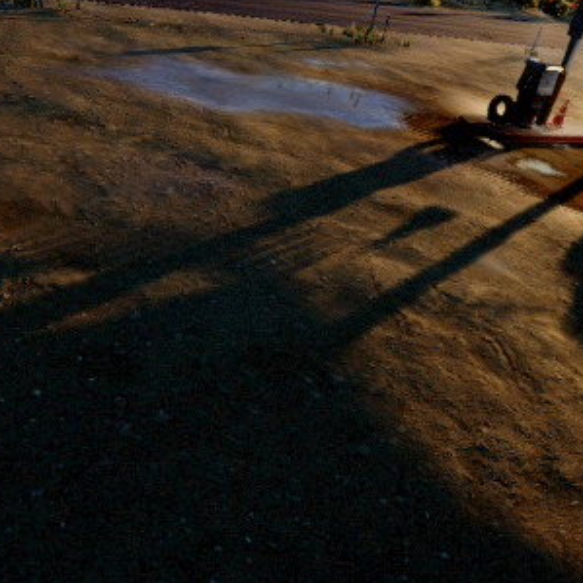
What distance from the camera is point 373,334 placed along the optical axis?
280 inches

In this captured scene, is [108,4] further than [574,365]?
Yes

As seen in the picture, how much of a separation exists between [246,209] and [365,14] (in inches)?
915

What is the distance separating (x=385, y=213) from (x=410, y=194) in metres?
1.21

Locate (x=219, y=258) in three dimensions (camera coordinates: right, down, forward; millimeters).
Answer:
(-934, -397, 7919)

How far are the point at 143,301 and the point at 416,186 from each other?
653cm

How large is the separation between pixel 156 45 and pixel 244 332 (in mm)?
12802

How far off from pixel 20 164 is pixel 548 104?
13.6 metres

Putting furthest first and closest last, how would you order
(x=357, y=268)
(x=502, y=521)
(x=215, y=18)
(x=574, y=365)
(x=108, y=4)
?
(x=215, y=18) > (x=108, y=4) > (x=357, y=268) > (x=574, y=365) > (x=502, y=521)

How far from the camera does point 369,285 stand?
801 centimetres

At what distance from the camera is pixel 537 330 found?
7957mm

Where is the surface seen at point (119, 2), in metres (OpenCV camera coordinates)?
(-5.53, -9.12, 20.37)

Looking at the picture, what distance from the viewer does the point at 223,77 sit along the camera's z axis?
1570cm

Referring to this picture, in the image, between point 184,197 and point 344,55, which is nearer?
point 184,197

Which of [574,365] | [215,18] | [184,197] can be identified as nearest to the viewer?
[574,365]

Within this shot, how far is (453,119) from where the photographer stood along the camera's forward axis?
55.4ft

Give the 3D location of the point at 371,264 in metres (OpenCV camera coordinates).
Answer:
(1.05, -0.34, 8.54)

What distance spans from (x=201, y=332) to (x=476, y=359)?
10.2ft

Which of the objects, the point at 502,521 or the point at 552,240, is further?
the point at 552,240

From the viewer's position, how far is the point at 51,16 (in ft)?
56.4

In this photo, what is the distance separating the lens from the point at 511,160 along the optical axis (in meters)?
14.5

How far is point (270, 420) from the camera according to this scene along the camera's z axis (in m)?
5.57

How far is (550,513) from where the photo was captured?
5.30m
